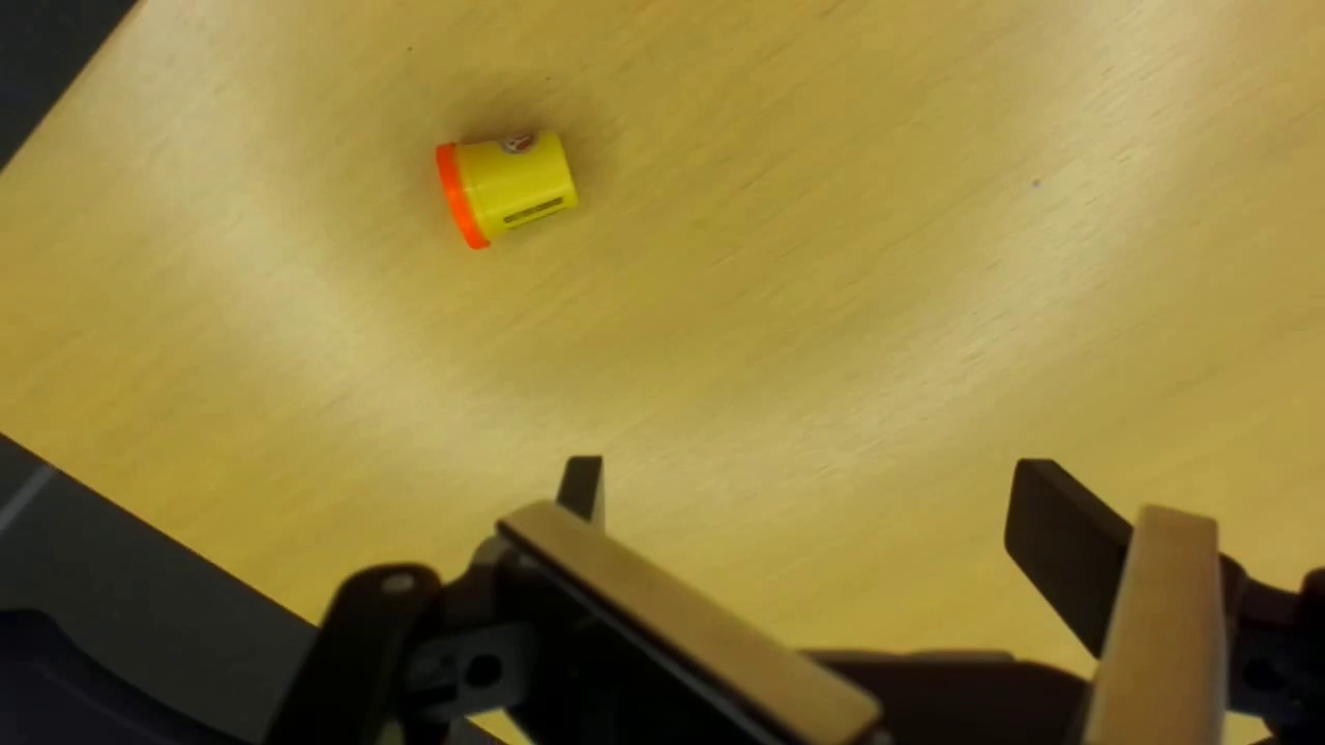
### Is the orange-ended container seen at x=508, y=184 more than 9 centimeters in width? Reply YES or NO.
NO

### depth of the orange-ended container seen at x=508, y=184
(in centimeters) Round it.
34 centimeters

